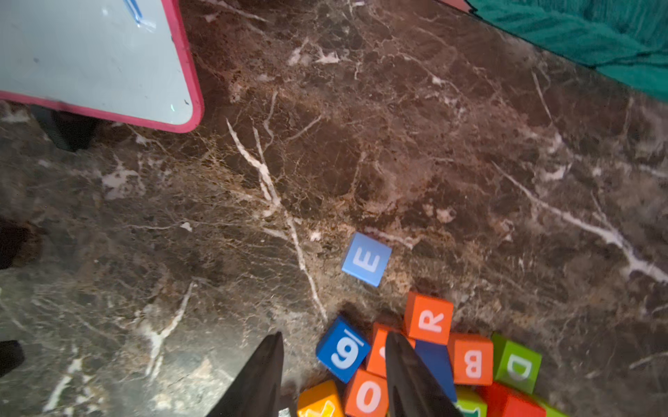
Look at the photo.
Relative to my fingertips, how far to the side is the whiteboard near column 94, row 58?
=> Roughly 0.142 m left for the whiteboard near column 94, row 58.
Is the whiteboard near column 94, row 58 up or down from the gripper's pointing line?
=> You'd move up.
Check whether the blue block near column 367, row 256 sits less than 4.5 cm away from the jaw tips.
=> No.
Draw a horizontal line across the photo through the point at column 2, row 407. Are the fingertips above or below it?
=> In the photo, the fingertips are above the point at column 2, row 407.
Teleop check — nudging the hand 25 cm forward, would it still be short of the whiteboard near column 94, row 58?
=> No.
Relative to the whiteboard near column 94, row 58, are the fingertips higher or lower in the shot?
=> In the shot, the fingertips appear lower than the whiteboard near column 94, row 58.
